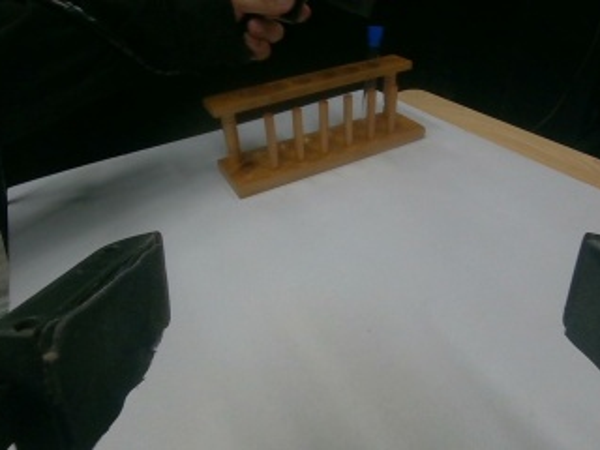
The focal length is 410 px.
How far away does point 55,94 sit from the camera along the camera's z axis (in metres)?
0.350

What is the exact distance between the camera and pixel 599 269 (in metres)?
0.075

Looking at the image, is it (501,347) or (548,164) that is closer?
(501,347)

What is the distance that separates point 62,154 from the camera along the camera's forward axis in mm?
541

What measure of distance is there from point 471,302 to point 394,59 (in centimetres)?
31.8

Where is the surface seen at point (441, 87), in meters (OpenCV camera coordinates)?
(0.559, -0.544, 1.573)

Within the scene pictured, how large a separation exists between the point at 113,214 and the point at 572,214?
435 millimetres

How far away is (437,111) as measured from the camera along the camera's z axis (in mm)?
604

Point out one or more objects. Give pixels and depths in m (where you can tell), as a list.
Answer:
- rack (317,126)
- blue cap (375,36): 0.447 m

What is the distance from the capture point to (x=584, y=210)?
0.354 metres

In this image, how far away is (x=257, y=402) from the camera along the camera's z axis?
0.790ft

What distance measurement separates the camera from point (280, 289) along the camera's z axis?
0.313 metres

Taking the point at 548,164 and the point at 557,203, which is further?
the point at 548,164

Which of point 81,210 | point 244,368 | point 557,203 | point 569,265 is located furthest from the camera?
point 81,210

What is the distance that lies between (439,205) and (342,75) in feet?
0.579

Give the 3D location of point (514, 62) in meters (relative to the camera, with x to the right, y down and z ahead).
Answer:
(0.753, -0.569, 1.378)

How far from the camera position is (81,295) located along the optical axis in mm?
66

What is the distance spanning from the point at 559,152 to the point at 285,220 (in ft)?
1.162
